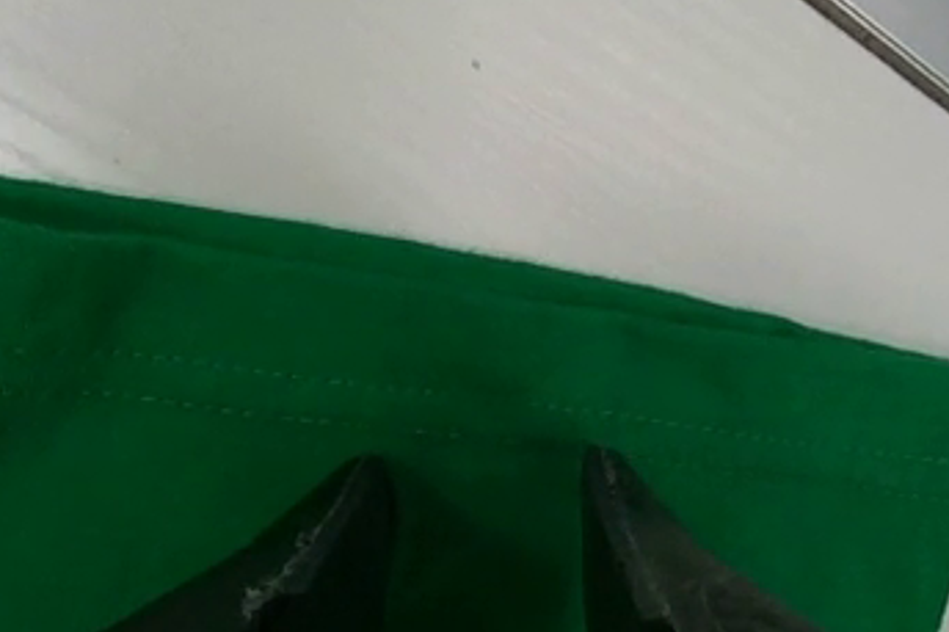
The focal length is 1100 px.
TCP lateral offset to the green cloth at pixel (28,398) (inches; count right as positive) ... -2.3
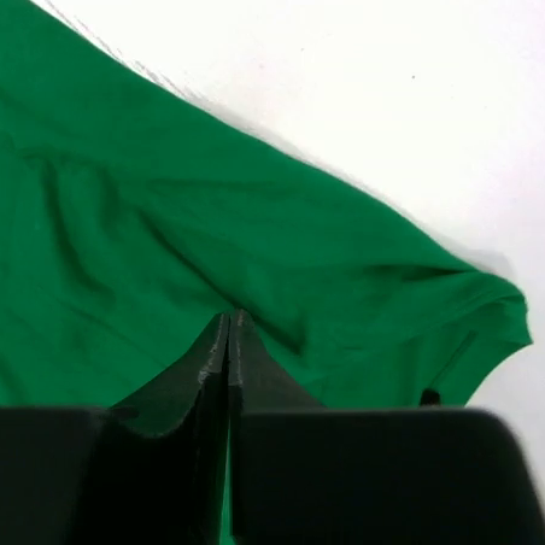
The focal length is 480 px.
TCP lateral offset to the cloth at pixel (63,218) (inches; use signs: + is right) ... -3.6
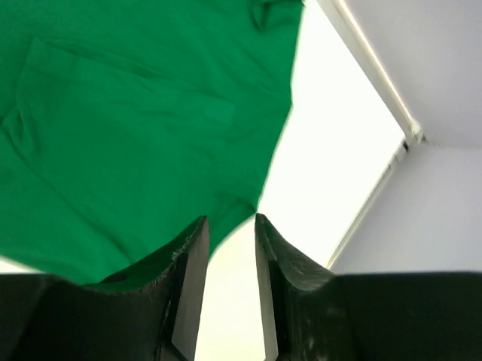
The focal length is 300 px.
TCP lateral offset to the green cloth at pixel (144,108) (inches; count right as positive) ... -3.2
